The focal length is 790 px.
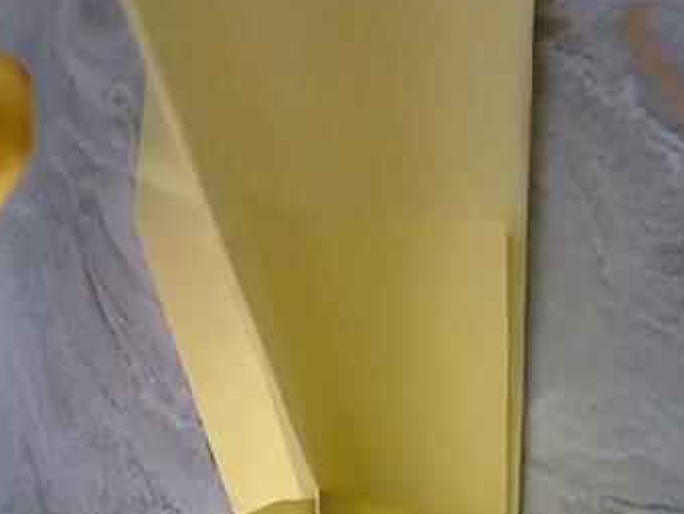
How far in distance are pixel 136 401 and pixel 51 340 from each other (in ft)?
0.16

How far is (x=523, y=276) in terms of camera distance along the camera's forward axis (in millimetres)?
85

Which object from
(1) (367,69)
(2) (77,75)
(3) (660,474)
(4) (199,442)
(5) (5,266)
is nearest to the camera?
(3) (660,474)

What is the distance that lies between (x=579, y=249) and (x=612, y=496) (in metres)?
0.02

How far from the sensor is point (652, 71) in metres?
0.08

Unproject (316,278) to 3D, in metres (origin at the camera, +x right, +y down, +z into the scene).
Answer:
(-0.003, 0.003, 0.101)

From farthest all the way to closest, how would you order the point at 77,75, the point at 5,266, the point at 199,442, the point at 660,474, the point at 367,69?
1. the point at 5,266
2. the point at 77,75
3. the point at 199,442
4. the point at 367,69
5. the point at 660,474

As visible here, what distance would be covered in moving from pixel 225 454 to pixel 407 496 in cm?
4.5

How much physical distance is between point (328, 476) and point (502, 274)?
0.111 ft

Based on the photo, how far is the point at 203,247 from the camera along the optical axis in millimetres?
135

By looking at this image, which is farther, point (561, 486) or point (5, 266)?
point (5, 266)

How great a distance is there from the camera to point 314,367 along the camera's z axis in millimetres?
100

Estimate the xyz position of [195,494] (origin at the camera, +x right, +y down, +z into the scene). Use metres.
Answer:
(-0.026, 0.041, 0.137)

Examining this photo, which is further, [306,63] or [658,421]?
[306,63]

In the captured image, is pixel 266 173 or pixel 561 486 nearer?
pixel 561 486

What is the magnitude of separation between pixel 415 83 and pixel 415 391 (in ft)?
0.12

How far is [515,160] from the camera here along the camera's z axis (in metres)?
0.09

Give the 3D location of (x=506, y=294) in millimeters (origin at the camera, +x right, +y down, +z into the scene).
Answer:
(18, 4, 86)

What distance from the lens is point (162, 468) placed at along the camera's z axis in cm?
14.6

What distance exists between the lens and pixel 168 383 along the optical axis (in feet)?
0.48

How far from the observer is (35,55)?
0.700ft

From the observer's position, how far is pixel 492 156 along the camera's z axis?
87mm
